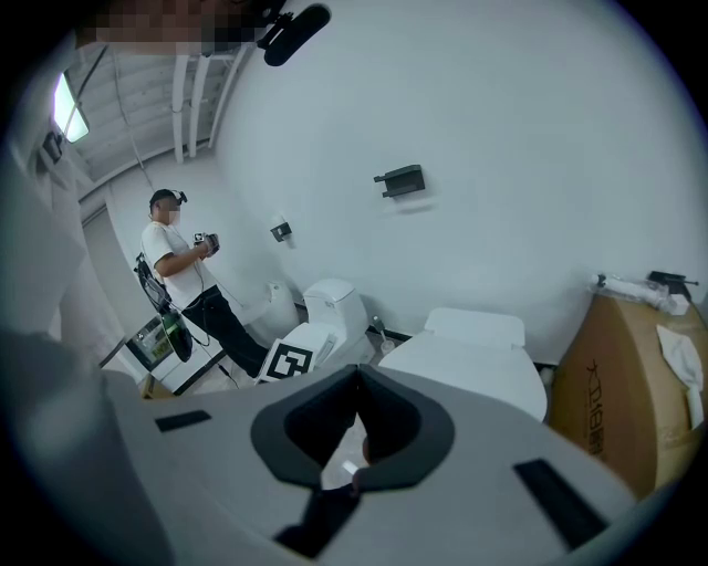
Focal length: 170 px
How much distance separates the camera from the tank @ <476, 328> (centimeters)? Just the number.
57
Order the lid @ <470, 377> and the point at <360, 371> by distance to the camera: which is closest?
point at <360, 371>
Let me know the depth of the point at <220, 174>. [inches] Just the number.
63
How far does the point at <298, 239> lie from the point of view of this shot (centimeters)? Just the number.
131
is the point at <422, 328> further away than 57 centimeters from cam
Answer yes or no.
Yes
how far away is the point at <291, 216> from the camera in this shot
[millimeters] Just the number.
1193
